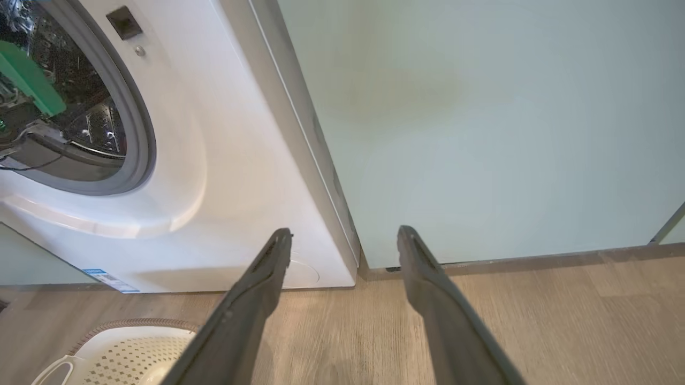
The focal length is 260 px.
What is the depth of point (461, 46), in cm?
19.3
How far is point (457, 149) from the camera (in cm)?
26.0
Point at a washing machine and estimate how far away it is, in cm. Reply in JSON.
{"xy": [225, 160], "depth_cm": 28.3}
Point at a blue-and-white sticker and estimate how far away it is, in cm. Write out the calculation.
Pixel: (109, 279)
Edges: (87, 269), (135, 293)
Size in pixels = sqrt((135 - 87)**2 + (293 - 269)**2) = 54 px
Physical size ~ 12.1 cm
Distance = focal length * physical size / size in pixels = 260 * 12.1 / 54 = 58.3 cm
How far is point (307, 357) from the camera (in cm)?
44.5
